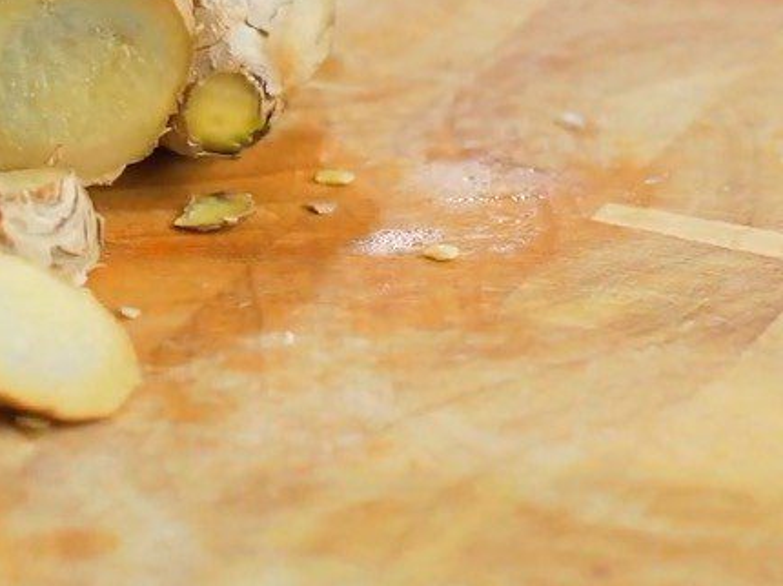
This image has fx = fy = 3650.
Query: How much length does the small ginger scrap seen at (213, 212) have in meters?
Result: about 0.011 m
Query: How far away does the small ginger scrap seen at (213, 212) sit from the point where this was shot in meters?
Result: about 0.445 m
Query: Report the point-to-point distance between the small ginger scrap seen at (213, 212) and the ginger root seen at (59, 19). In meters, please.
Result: about 0.031 m
